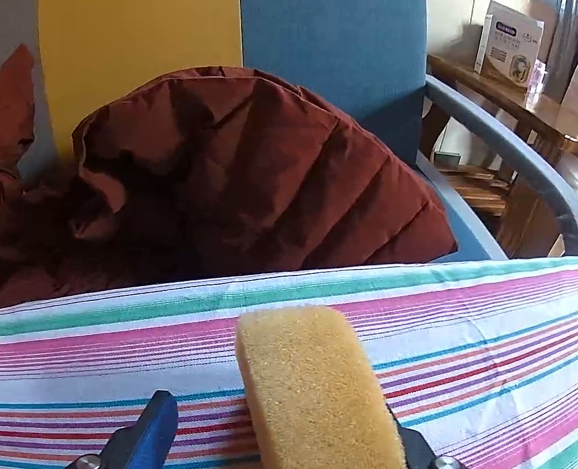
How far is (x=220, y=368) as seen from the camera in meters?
0.140

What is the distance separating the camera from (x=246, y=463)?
10.8 cm

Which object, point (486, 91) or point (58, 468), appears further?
point (486, 91)

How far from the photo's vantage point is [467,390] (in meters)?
0.138

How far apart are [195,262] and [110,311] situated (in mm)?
209

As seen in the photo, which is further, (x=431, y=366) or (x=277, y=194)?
(x=277, y=194)

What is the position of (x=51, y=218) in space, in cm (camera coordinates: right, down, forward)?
(-28.1, -3.4, 33.6)

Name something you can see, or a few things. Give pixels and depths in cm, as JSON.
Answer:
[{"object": "yellow sponge", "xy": [319, 416], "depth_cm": 7.4}]

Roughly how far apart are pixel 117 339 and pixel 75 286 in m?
0.274

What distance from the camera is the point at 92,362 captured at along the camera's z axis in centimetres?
13.5

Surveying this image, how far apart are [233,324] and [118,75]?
56.8cm

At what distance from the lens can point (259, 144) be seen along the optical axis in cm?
28.1

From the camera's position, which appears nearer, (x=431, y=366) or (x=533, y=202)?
(x=431, y=366)

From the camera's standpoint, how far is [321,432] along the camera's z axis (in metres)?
0.071

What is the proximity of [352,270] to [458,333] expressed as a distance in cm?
7.3

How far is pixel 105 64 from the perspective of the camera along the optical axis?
1.636 ft

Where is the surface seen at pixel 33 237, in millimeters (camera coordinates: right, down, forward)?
(-319, -14, 340)

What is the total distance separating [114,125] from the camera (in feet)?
0.842
